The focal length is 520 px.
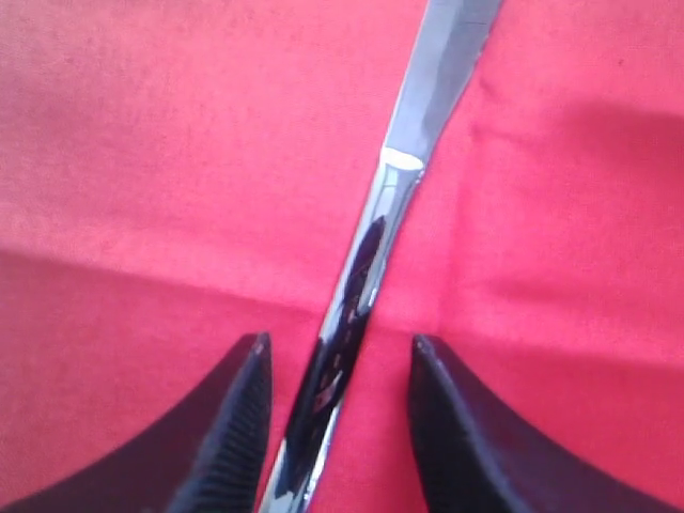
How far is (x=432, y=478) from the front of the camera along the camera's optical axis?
98mm

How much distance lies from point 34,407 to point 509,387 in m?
0.11

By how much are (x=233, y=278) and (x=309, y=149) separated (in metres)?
0.04

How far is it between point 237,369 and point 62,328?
0.05 m

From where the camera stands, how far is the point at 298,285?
12.3cm

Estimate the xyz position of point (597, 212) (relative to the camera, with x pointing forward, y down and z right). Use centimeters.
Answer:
(12.5, -0.5, 6.1)

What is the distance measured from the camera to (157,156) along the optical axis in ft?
0.40

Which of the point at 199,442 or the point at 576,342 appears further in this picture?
the point at 576,342

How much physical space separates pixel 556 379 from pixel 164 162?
104mm

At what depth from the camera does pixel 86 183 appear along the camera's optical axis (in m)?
0.12

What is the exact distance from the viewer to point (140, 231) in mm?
122

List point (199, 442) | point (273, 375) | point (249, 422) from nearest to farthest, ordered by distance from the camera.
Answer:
point (199, 442), point (249, 422), point (273, 375)

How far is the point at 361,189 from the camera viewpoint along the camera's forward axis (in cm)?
12.4

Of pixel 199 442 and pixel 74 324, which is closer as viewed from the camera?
pixel 199 442

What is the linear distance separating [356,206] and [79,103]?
0.07 metres

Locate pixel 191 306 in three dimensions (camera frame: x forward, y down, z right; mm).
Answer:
(122, 17, -34)

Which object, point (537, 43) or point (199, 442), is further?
point (537, 43)

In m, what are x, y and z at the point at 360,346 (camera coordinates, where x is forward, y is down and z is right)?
(0.123, 0.027, 0.005)

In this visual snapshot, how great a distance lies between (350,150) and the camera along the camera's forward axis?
12.5 cm

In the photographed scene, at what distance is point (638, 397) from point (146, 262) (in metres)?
0.12

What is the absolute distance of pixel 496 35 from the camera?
0.13 meters

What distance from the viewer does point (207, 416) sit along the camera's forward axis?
0.08 metres

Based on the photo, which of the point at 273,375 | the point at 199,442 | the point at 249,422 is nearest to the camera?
the point at 199,442
